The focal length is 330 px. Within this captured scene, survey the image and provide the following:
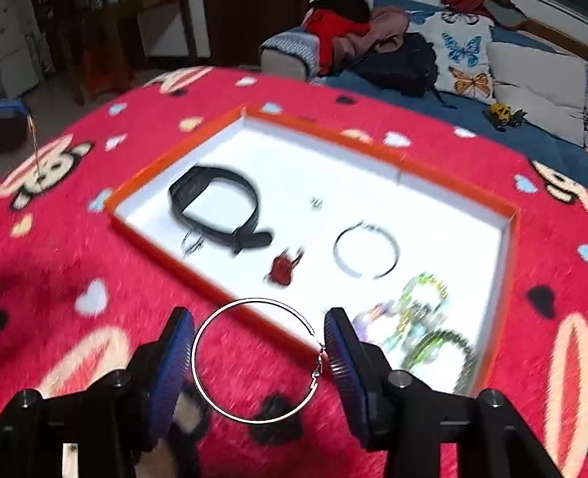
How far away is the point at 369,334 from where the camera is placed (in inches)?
7.29

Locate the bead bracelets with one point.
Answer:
(424,312)

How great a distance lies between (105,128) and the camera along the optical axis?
0.376 metres

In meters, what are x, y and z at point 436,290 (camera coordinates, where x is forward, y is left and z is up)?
(0.205, -0.096, -0.035)

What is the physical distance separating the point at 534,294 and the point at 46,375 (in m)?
0.358

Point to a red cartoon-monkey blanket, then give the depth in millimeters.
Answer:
[524,370], 168 millimeters

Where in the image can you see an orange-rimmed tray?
(176, 173)

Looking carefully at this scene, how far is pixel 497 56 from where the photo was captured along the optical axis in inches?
44.20

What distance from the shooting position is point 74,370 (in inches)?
6.41

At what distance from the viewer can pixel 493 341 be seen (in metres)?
0.156

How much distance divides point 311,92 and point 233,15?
6.867ft

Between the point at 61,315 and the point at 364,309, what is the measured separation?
0.688 feet

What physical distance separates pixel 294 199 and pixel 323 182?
3.4 centimetres

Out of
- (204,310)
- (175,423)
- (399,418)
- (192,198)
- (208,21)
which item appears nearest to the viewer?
(399,418)

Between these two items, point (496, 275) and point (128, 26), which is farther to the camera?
point (128, 26)

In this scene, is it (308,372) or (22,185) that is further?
(22,185)

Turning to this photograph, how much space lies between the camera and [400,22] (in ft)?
3.831

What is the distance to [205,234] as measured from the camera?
0.232 m

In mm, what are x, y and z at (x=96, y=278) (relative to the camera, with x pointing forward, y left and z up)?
(213, 147, -30)

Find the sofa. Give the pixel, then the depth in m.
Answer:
(457, 112), 1.079 m

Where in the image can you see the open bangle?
(366, 249)

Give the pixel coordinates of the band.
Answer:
(214,209)

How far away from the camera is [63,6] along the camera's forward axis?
228.4cm
